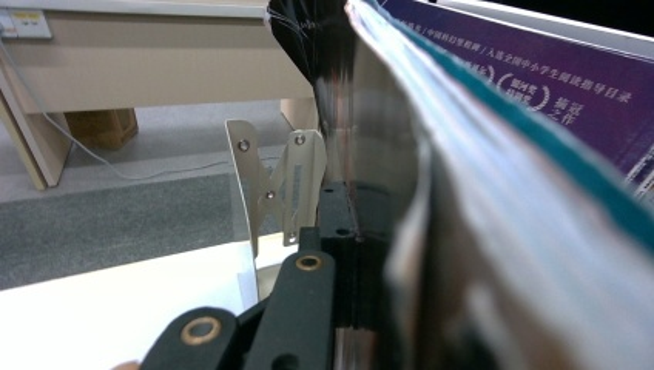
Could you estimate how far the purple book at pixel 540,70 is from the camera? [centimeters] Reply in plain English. The depth is 16.9 cm.
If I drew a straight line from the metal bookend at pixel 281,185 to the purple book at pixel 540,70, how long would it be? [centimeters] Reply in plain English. ~21.1 cm
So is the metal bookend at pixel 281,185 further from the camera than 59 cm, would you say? no
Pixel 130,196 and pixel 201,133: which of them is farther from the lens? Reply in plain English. Pixel 201,133.
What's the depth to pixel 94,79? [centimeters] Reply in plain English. Somewhere near 119.2 cm.
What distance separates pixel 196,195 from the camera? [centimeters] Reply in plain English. 143.4 cm.
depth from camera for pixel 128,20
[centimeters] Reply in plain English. 112.4 cm, roughly.
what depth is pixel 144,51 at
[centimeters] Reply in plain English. Approximately 120.0 cm.
